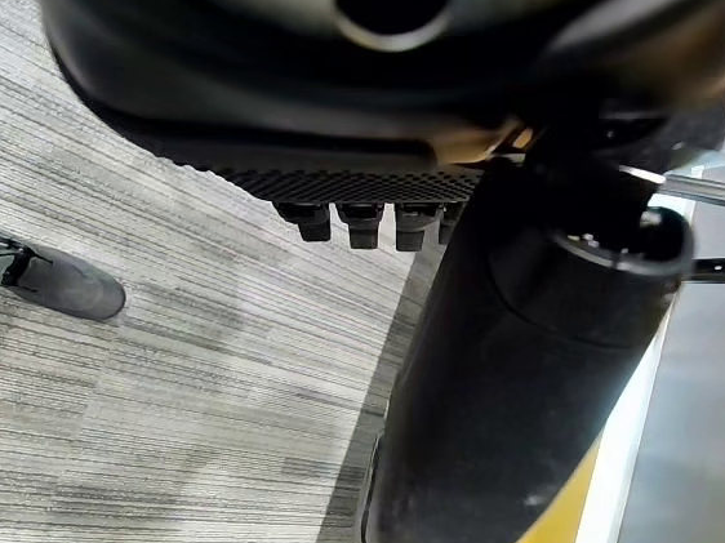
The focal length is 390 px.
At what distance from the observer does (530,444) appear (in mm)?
69

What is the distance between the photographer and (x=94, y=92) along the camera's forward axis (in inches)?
2.21

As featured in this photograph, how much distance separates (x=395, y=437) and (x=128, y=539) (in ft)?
2.13

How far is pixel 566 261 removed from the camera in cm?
5.7

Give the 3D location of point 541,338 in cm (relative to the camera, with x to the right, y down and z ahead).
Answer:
(2.9, 1.1, 6.2)

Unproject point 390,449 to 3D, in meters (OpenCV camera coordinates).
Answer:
(0.006, 0.038, 0.082)

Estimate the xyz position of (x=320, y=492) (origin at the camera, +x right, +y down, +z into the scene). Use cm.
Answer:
(-7.2, 38.5, 67.9)

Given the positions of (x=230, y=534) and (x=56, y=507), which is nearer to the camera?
(x=56, y=507)

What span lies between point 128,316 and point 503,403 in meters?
0.57

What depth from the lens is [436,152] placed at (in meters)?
0.06

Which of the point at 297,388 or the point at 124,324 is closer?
the point at 124,324

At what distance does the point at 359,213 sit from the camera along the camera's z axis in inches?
6.49

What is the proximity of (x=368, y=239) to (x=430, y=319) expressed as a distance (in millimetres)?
130

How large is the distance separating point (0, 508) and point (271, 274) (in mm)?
425

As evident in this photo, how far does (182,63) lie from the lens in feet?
0.17

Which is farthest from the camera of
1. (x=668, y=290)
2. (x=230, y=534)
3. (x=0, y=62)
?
(x=230, y=534)

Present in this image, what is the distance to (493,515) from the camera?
7.7cm

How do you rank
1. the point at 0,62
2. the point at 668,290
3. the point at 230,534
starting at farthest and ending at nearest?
the point at 230,534 → the point at 0,62 → the point at 668,290

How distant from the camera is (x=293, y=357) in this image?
643 mm

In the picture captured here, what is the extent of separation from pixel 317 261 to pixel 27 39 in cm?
44.1

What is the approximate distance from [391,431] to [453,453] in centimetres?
1.5

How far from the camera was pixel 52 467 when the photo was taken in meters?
0.50

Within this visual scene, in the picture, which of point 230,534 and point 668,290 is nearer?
point 668,290
